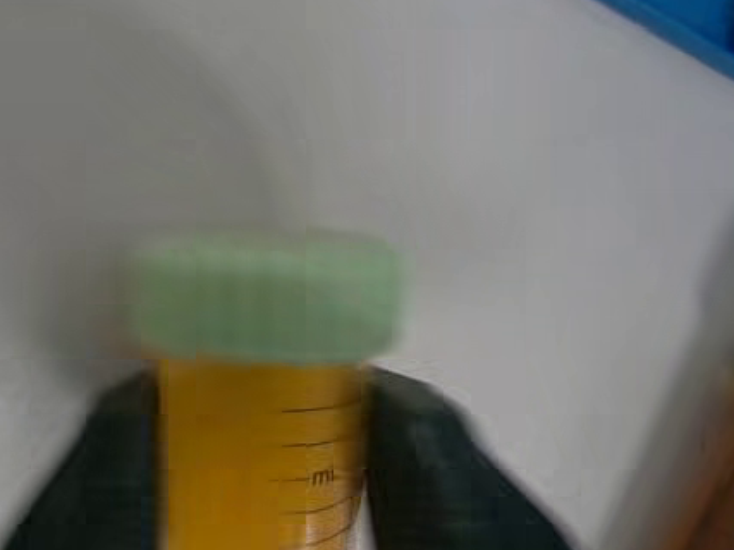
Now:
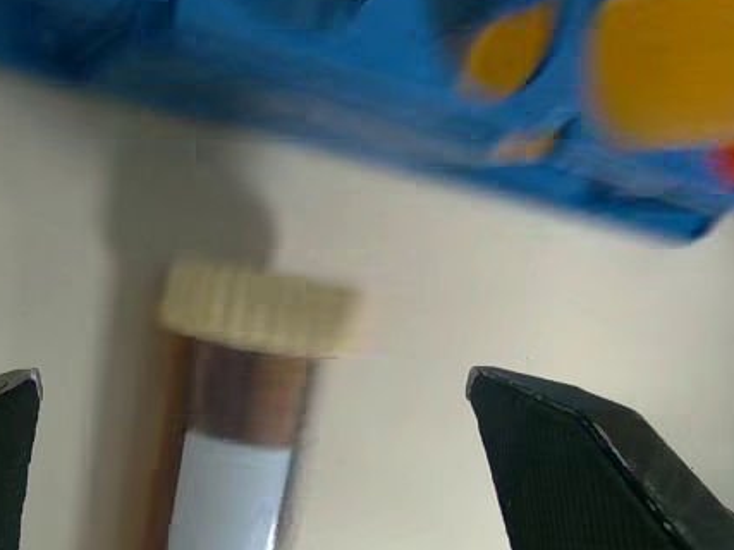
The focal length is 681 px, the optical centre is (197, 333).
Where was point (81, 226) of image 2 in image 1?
[659, 227]
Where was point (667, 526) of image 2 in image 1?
on the gripper
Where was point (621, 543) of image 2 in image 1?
on the gripper
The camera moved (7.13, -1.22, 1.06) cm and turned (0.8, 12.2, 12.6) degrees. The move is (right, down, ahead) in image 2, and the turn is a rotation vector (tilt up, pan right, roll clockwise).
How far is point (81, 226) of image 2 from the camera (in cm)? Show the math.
Same point in image 1: (659, 227)
Lens distortion: too large to triangulate
Estimated depth ≈ 12.5 cm
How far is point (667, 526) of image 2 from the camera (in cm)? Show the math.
Same point in image 1: it moves with the camera, so can't triangulate
Estimated depth ≈ 6.2 cm
